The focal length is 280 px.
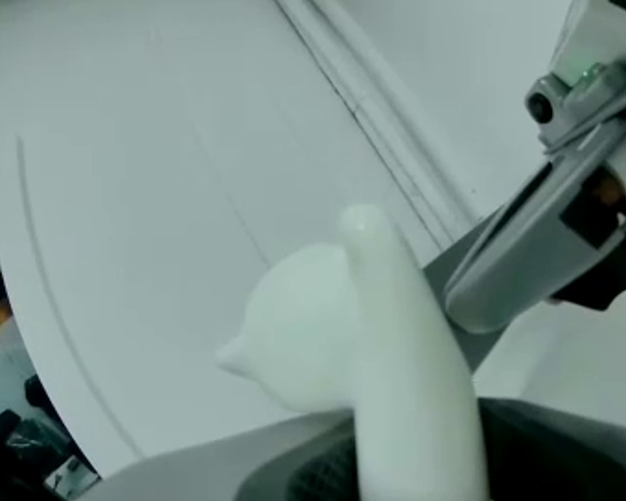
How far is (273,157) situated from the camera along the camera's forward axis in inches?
31.98

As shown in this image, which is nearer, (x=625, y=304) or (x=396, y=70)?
(x=625, y=304)

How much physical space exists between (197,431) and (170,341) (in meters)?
0.189

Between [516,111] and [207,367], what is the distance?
114.2 cm

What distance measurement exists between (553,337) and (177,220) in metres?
0.847

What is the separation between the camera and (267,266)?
2.311 ft

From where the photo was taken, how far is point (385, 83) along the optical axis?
100.4 cm

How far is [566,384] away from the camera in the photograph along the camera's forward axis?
10.47 inches

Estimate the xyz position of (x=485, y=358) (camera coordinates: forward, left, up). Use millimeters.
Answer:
(485, -350, -237)

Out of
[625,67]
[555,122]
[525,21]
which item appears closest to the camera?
[625,67]

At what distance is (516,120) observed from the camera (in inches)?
28.17

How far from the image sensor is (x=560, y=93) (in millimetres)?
86

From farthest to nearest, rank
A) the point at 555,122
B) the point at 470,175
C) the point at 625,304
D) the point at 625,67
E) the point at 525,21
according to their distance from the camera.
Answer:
1. the point at 470,175
2. the point at 525,21
3. the point at 625,304
4. the point at 555,122
5. the point at 625,67

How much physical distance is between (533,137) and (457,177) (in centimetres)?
31.4

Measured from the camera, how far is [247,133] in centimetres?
81.4

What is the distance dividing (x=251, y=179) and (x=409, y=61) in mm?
777

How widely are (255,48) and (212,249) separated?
0.755 metres

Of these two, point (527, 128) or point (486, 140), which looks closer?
point (527, 128)

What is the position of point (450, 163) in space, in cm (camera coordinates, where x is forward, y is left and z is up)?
(92.7, -49.0, 34.1)

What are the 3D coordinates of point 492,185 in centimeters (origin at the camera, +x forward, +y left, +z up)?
(86.4, -64.1, 25.8)

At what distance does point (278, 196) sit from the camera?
2.545ft

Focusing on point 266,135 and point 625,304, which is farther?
point 266,135

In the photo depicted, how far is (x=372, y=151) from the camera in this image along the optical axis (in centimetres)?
93.8
